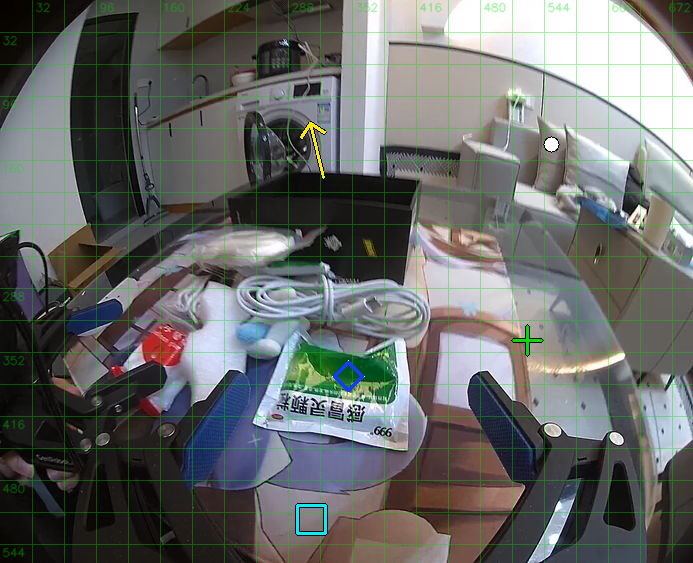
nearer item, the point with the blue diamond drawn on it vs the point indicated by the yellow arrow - the point with the blue diamond drawn on it
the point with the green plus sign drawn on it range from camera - 18.3 centimeters
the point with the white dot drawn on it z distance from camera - 100.5 centimeters
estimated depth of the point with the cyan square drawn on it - 9.1 centimeters
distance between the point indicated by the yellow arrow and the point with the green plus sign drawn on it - 135.5 centimeters
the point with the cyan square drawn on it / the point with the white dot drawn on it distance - 172.5 centimeters
